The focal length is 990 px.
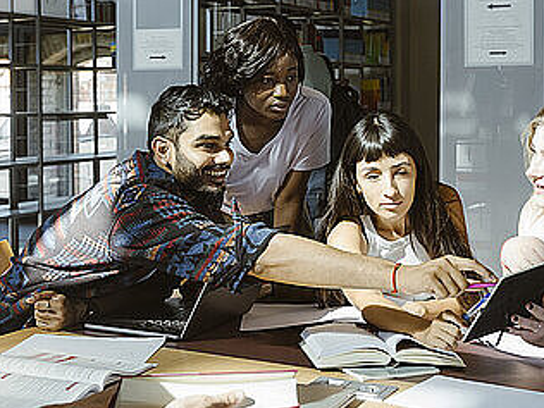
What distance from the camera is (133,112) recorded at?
551 centimetres

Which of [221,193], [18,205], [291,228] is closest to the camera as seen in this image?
[221,193]

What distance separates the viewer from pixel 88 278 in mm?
2605

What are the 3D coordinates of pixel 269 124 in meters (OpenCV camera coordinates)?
(-0.01, -0.33, 4.15)

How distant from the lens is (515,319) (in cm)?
231

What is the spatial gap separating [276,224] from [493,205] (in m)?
1.32

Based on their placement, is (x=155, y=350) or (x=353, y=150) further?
(x=353, y=150)

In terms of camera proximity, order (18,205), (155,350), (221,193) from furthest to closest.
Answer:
(18,205) → (221,193) → (155,350)

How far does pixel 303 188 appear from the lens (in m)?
4.31

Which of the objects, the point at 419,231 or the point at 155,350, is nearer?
the point at 155,350

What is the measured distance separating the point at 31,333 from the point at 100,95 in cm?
614

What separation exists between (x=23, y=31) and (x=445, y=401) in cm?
658

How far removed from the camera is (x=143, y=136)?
18.0ft

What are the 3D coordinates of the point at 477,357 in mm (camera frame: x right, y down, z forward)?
(476, 354, 2280)

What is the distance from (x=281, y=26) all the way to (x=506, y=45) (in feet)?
4.75

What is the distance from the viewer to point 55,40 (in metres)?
8.10

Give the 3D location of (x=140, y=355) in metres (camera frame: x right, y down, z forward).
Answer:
(-0.29, 0.34, 2.22)

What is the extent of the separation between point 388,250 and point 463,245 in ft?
0.98

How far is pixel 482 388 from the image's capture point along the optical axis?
1.99m

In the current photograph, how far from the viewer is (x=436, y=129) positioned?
361 inches

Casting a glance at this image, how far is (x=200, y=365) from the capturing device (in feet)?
7.23

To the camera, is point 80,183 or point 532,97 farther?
point 80,183

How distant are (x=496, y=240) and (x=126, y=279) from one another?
2793mm
